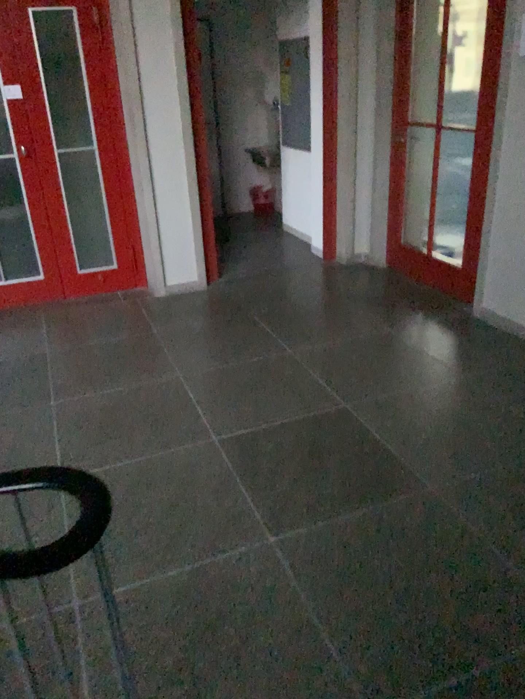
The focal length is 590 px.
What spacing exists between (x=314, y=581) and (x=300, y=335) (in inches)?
75.7

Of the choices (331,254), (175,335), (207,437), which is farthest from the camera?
(331,254)

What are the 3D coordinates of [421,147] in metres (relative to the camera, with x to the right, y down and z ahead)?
(1.14, -1.40, 4.20)

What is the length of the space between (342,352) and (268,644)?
1.94 m

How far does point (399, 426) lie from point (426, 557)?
79 centimetres

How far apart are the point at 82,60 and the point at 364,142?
2.16 meters

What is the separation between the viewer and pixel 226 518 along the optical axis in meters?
2.18

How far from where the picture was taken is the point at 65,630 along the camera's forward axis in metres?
1.75

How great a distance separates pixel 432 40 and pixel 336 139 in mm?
1035

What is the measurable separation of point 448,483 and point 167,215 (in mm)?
2807

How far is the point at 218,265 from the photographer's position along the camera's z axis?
4934 millimetres

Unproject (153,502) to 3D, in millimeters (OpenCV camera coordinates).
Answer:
(-421, 626, 2279)

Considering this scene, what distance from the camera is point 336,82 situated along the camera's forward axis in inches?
179

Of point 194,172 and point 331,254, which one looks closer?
point 194,172

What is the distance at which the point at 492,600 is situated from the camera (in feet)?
5.88

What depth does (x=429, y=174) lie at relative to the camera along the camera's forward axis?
4160 mm

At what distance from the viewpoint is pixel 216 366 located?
3.31 metres

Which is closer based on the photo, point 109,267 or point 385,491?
point 385,491

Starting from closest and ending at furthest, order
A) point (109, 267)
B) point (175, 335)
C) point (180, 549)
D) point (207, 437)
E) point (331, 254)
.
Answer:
point (180, 549), point (207, 437), point (175, 335), point (109, 267), point (331, 254)

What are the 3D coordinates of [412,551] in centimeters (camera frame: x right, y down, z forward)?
(51, 71, 198)

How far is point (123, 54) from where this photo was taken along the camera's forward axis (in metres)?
3.87

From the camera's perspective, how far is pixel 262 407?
114 inches

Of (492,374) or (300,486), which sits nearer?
(300,486)
